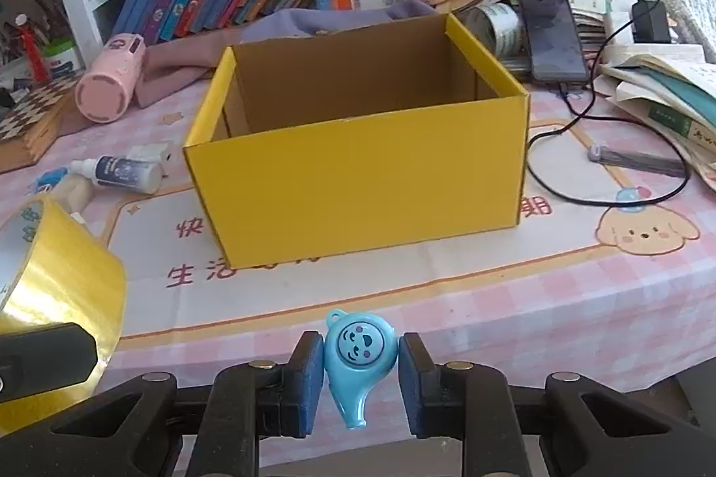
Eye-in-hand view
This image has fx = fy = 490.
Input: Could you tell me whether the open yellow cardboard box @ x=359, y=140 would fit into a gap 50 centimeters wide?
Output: yes
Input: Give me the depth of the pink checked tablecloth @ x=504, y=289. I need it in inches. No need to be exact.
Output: Estimated at 14 inches.
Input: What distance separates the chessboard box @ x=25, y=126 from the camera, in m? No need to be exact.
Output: That's 0.61 meters.
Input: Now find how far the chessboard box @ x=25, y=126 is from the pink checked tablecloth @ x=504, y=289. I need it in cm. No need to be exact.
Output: 70 centimeters or so.
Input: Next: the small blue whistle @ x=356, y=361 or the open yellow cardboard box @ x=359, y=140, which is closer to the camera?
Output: The small blue whistle, by the look of it.
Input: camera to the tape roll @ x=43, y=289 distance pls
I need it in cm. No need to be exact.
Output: Its depth is about 12 centimeters.
